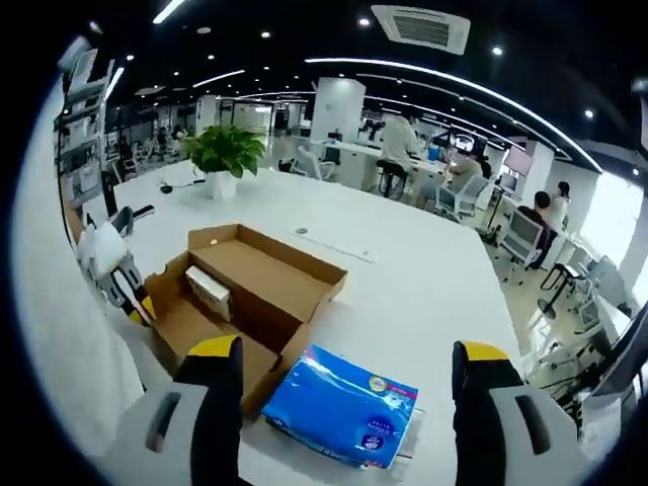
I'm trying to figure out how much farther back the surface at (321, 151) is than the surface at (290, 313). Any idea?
3061 mm.
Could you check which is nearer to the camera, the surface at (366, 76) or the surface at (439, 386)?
The surface at (439, 386).
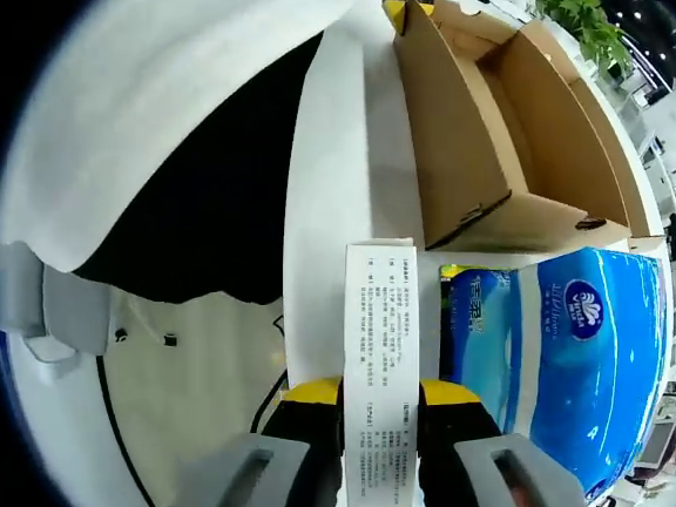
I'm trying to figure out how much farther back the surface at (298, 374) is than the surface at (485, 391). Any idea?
43 mm.
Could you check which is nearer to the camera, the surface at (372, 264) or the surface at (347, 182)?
The surface at (372, 264).
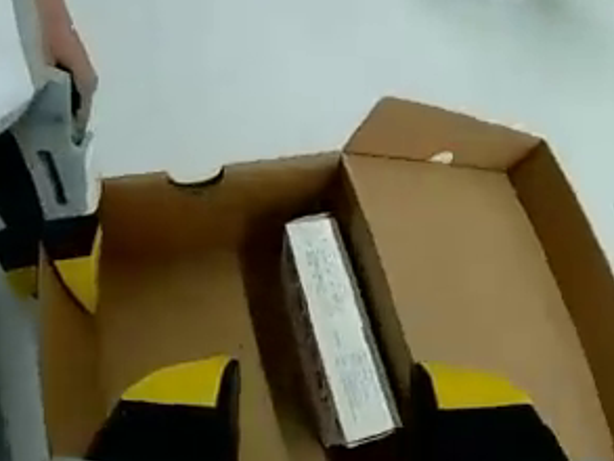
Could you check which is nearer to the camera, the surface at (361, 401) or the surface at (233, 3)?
The surface at (361, 401).
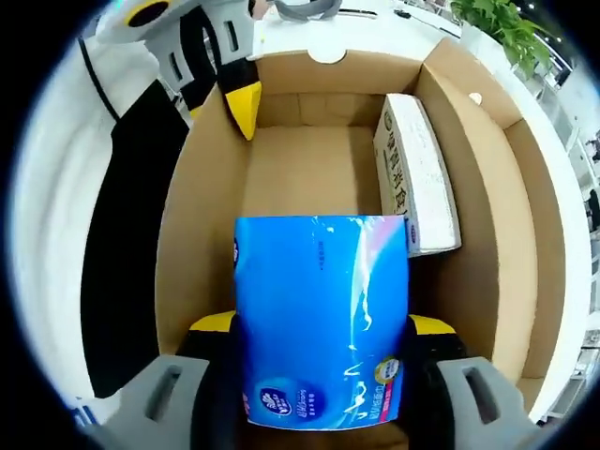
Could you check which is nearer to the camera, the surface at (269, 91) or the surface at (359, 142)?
The surface at (269, 91).
